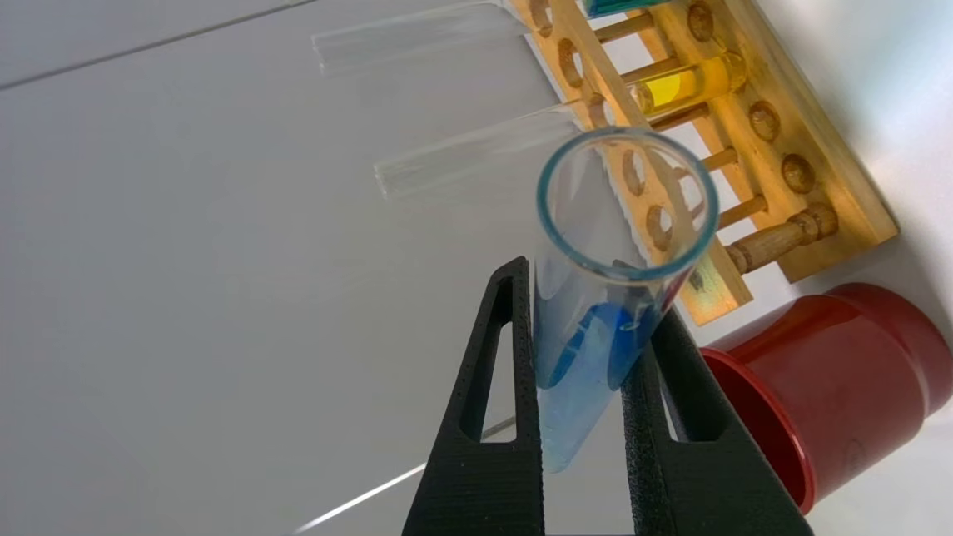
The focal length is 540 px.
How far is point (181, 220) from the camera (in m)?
0.42
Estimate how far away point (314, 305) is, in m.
0.41
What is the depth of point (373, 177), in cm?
44.1
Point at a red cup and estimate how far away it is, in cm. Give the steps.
Location: (836, 371)
Edges: (793, 303), (890, 453)
Span in pixels = sqrt((890 - 793)^2 + (453 - 303)^2) = 179 px
Real span ≈ 7.4 cm
Distance = focal length * real span / span in pixels = 540 * 7.4 / 179 = 22.3 cm
